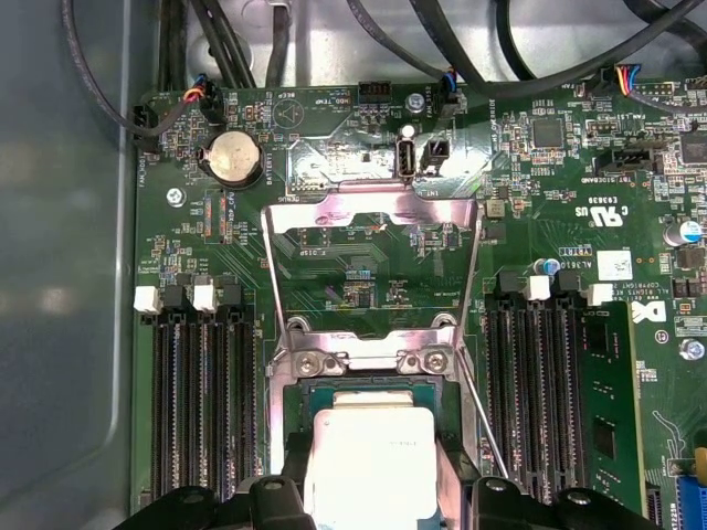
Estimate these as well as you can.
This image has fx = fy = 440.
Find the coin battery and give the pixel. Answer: 234,155
